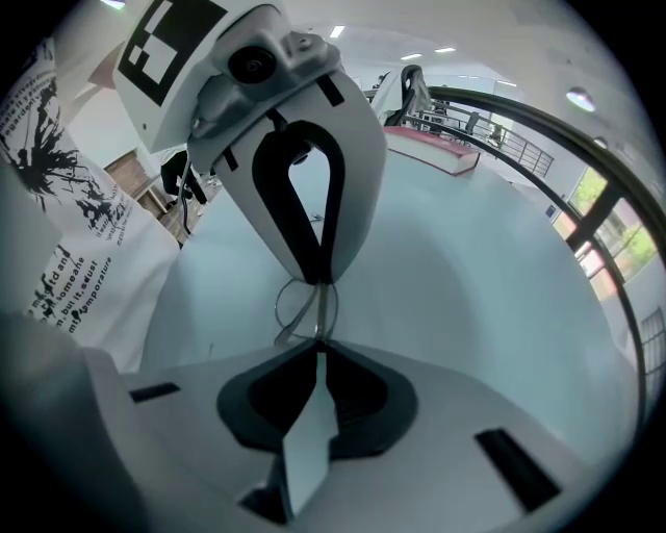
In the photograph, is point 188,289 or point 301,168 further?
point 301,168

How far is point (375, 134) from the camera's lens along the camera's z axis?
72 millimetres

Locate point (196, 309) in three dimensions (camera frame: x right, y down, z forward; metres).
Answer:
(-0.150, 0.051, 0.146)

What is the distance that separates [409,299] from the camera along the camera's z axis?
0.131 metres

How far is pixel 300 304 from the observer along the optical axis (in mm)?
139

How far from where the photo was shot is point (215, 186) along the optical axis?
225.6cm

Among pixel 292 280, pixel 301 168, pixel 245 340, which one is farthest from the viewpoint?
pixel 301 168

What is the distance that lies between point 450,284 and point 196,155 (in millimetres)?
259

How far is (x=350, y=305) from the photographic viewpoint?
0.135 metres

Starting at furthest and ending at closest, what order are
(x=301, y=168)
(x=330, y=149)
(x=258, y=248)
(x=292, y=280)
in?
(x=301, y=168), (x=258, y=248), (x=292, y=280), (x=330, y=149)

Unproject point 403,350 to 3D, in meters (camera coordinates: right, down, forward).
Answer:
(0.061, 0.067, 0.108)

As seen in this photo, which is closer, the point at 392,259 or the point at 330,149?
the point at 330,149

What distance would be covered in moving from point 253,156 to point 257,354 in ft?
0.500

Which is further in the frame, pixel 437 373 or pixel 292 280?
pixel 292 280

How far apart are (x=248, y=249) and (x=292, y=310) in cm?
10.8

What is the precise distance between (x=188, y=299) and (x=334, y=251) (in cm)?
18.9

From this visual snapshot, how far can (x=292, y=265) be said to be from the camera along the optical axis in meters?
0.115

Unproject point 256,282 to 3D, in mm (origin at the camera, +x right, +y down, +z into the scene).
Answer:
(-75, 19, 159)

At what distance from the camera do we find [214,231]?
22.5 cm

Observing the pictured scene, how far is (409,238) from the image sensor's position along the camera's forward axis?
0.567ft

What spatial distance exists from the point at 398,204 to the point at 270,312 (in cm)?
22.2

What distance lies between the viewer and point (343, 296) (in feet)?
0.462

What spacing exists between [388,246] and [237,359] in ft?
0.618
